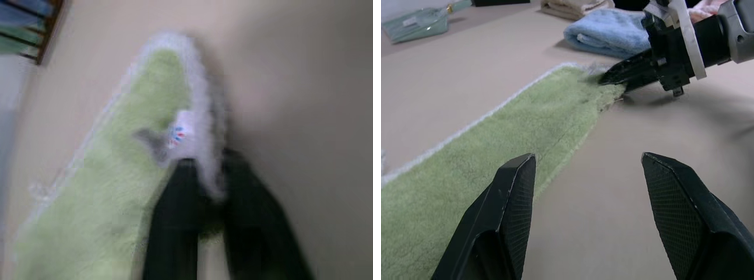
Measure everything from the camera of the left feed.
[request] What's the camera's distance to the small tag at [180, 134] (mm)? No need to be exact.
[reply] 104
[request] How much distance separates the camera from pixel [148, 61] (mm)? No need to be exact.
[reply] 126
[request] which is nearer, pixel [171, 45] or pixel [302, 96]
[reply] pixel [302, 96]
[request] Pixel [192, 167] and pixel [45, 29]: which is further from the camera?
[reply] pixel [45, 29]
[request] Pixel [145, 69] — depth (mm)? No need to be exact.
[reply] 128
